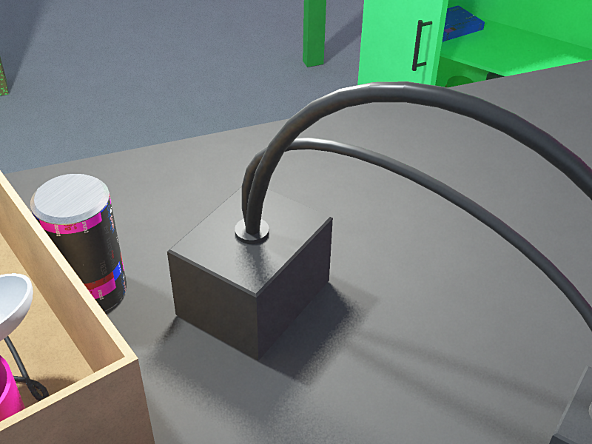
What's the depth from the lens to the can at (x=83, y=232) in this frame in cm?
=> From the viewpoint of this photo, the can at (x=83, y=232) is 64.8 cm away.
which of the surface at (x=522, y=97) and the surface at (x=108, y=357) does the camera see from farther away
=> Depth comparison of the surface at (x=522, y=97) and the surface at (x=108, y=357): the farther is the surface at (x=522, y=97).
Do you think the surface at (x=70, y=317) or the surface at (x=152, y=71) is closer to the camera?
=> Out of the surface at (x=70, y=317) and the surface at (x=152, y=71), closest to the camera is the surface at (x=70, y=317).
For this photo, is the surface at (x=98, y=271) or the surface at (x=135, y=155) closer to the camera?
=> Looking at the surface at (x=98, y=271) and the surface at (x=135, y=155), what sits nearer the lens is the surface at (x=98, y=271).
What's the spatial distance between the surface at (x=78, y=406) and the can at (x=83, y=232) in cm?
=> The estimated distance from the can at (x=83, y=232) to the surface at (x=78, y=406) is 17.4 cm.
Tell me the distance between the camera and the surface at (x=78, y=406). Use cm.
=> Seen from the camera, the surface at (x=78, y=406) lies at a depth of 52.1 cm.
